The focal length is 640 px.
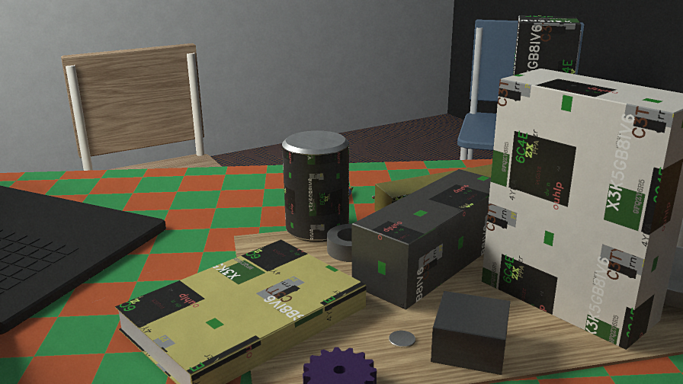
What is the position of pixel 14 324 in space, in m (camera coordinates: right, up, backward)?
(-0.293, -0.118, -0.573)

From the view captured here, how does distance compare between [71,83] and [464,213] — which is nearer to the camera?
[464,213]

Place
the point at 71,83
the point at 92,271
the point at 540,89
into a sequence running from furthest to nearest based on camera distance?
the point at 71,83 → the point at 92,271 → the point at 540,89

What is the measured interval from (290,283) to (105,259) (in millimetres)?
216

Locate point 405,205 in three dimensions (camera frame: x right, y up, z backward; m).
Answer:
(0.064, -0.013, -0.643)

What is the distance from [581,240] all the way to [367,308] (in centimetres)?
19.9

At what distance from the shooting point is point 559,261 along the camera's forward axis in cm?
56.1

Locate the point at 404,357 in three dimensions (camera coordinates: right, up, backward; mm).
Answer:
(52, -137, -528)

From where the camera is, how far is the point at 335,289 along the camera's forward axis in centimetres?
58.1

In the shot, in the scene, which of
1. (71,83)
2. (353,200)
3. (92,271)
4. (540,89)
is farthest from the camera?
(71,83)

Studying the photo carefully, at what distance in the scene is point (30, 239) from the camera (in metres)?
0.708

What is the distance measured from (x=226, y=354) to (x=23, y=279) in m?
0.265

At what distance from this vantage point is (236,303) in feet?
1.839

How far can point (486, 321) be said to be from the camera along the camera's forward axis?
1.691ft

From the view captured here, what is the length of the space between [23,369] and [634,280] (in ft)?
1.640

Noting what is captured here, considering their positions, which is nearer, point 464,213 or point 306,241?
point 464,213

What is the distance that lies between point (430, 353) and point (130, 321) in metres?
0.254

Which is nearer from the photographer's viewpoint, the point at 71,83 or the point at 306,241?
the point at 306,241

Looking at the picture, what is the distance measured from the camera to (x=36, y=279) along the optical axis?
0.631 metres

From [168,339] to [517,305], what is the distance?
0.315 metres

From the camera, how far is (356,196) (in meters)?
0.844

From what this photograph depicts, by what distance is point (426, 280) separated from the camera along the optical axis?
0.608 metres

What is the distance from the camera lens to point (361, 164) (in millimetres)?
958
